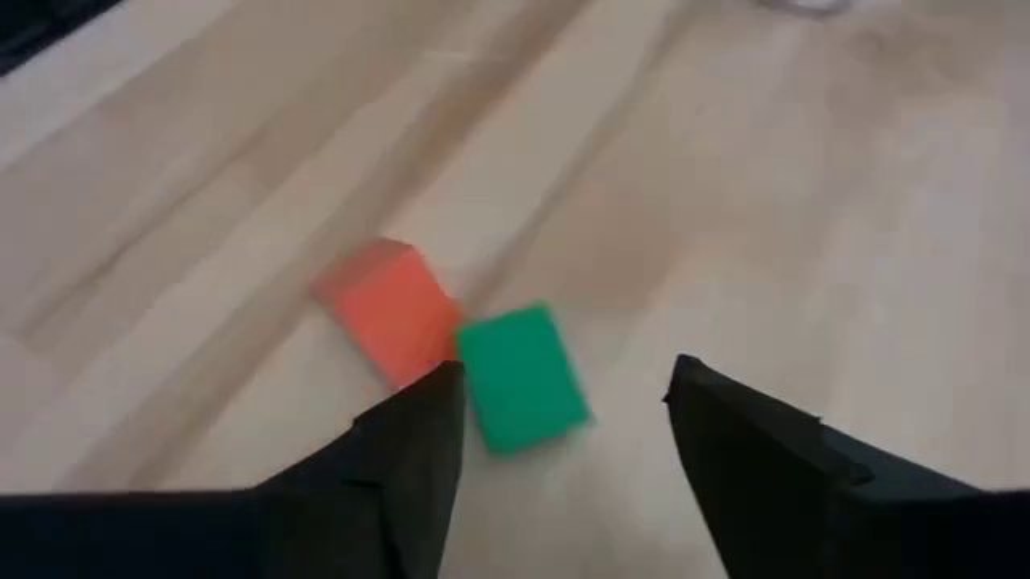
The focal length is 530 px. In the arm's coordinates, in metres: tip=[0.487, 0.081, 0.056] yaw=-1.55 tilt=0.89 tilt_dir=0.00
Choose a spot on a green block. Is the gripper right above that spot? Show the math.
Green block: at (519, 381)
Where the gripper would land: (553, 430)
Gap right in the picture ≈ -0.010 m
Gap up in the picture ≈ 0.013 m
Picture right, in the arm's axes = (cos(yaw), sin(yaw)) = (cos(-1.55), sin(-1.55)) = (0.021, -1.000)
Picture up, in the arm's axes = (-sin(yaw), cos(yaw)) = (1.000, 0.021)
Move = gap right * picture right + gap up * picture up = -0.010 * (0.021, -1.000) + 0.013 * (1.000, 0.021) = (0.013, 0.010) m
Target = tip + move = (0.487, 0.081) + (0.013, 0.010) = (0.500, 0.091) m
Distance to move = sqrt(0.013^2 + 0.010^2) = 0.016 m
Lined up (within 0.02 m)? 0.016 < 0.02, so yes
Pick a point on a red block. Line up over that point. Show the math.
Red block: at (388, 306)
Where the gripper would land: (553, 430)
Gap right in the picture ≈ -0.048 m
Gap up in the picture ≈ 0.035 m
Picture right, in the arm's axes = (cos(yaw), sin(yaw)) = (cos(-1.55), sin(-1.55)) = (0.021, -1.000)
Picture up, in the arm's axes = (-sin(yaw), cos(yaw)) = (1.000, 0.021)
Move = gap right * picture right + gap up * picture up = -0.048 * (0.021, -1.000) + 0.035 * (1.000, 0.021) = (0.034, 0.049) m
Target = tip + move = (0.487, 0.081) + (0.034, 0.049) = (0.521, 0.130) m
Distance to move = sqrt(0.034^2 + 0.049^2) = 0.060 m
Lined up already (within 0.02 m)? 0.060 >= 0.02, so no
